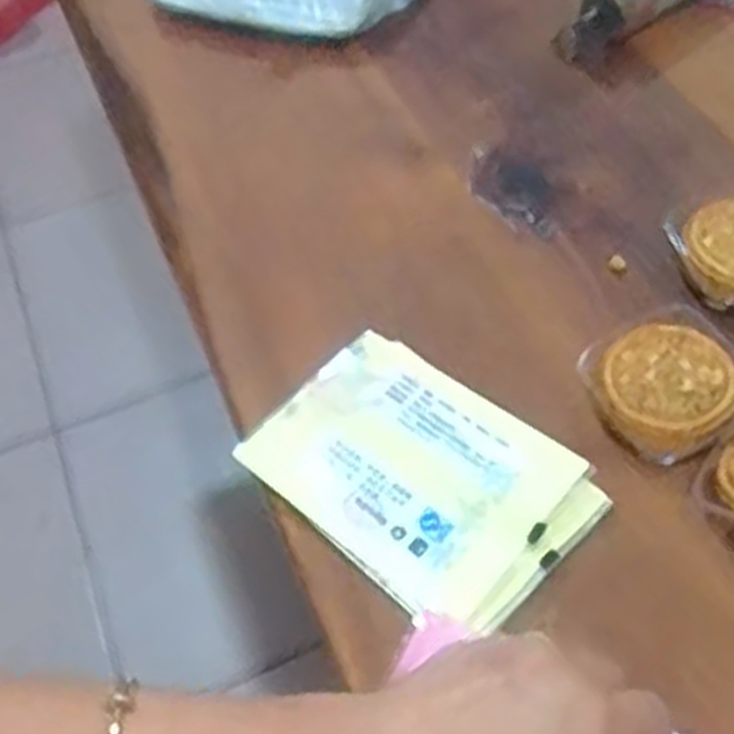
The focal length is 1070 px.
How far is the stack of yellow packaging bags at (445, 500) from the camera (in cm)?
50.5
